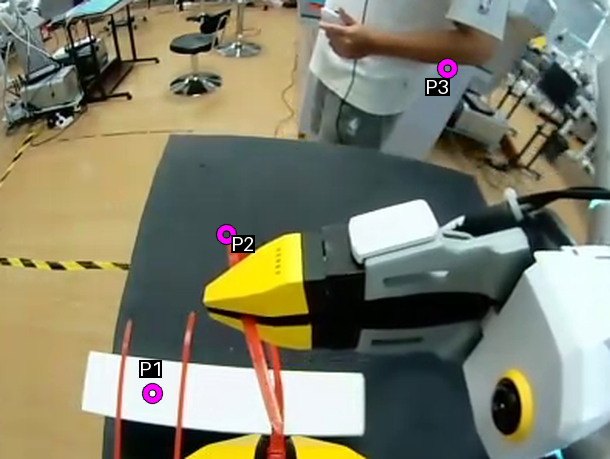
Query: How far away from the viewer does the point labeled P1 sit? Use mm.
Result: around 248 mm
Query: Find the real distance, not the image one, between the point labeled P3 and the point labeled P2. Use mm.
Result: around 1448 mm
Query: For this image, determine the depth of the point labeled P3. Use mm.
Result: around 1365 mm
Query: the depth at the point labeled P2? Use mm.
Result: around 493 mm
